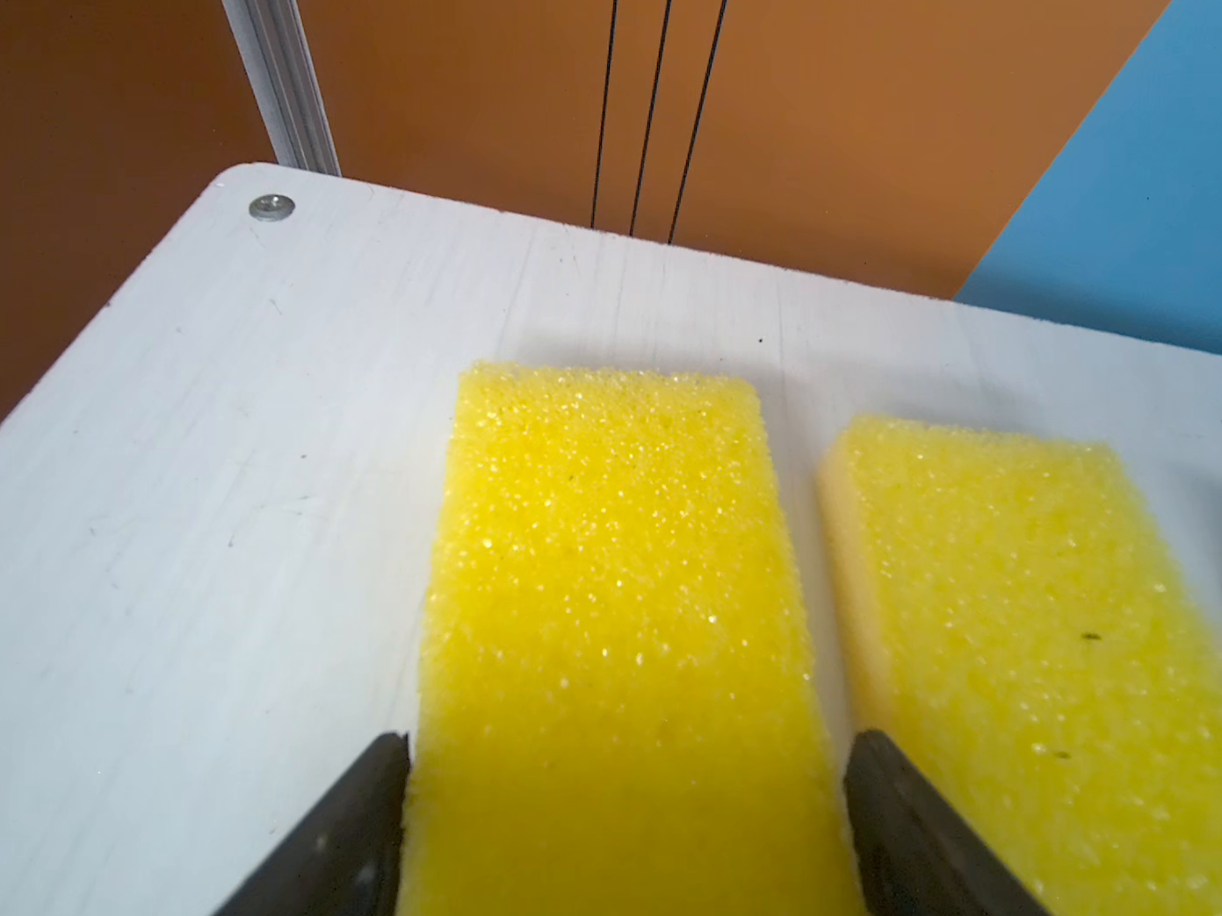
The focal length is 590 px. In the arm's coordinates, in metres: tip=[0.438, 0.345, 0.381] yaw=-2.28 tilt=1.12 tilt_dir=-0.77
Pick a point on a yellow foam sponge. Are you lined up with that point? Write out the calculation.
Yellow foam sponge: at (626, 816)
Spot straight below the gripper: (645, 767)
Gap right in the image ≈ -0.004 m
Gap up in the image ≈ -0.007 m
Image right, in the arm's axes = (cos(yaw), sin(yaw)) = (cos(-2.28), sin(-2.28)) = (-0.651, -0.759)
Image up, in the arm's axes = (-sin(yaw), cos(yaw)) = (0.759, -0.651)
Move = gap right × image right + gap up × image up = -0.004 × (-0.651, -0.759) + (-0.007) × (0.759, -0.651) = (-0.003, 0.008) m
New position = tip + move = (0.438, 0.345) + (-0.003, 0.008) = (0.435, 0.353) m
Length of the move = √((-0.003)² + 0.008²) = 0.009 m
Lined up (within 0.02 m)? 0.009 < 0.02, so yes
